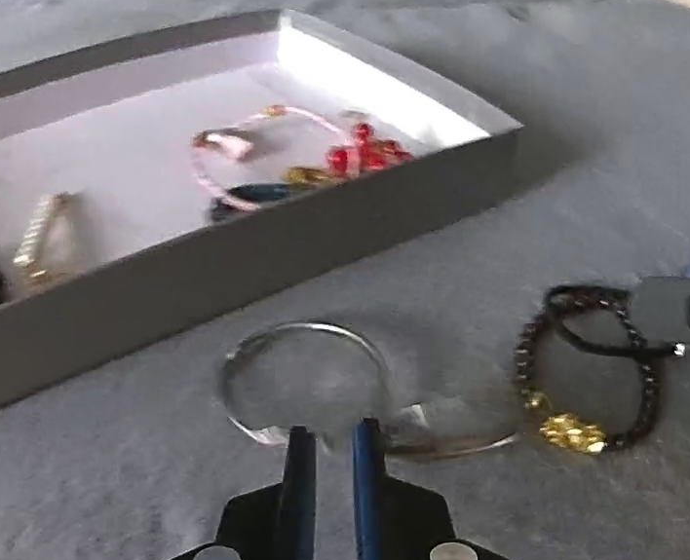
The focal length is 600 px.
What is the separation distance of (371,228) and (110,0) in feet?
1.487

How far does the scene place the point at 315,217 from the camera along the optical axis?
0.614ft

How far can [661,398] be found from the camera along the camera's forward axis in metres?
0.171

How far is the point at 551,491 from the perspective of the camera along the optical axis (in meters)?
0.145

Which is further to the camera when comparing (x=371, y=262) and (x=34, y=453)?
(x=371, y=262)

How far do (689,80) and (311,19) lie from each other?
1.096 feet

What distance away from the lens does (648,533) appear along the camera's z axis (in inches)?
5.27

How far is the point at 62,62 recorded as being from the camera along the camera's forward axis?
0.278 m

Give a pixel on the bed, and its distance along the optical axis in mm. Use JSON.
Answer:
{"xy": [629, 63], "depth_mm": 446}

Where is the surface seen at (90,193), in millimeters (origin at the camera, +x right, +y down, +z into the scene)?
(-109, -38, 239)

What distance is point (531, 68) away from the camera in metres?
0.403

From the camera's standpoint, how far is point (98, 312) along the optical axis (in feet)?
0.510

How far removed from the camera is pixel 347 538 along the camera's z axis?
0.438 ft

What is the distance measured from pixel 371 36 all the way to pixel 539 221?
0.842 ft

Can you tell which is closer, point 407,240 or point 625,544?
point 625,544

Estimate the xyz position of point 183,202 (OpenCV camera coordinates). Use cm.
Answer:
(-6.5, -3.2, 23.7)

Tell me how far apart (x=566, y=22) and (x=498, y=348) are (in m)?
0.466

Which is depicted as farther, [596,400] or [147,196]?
[147,196]
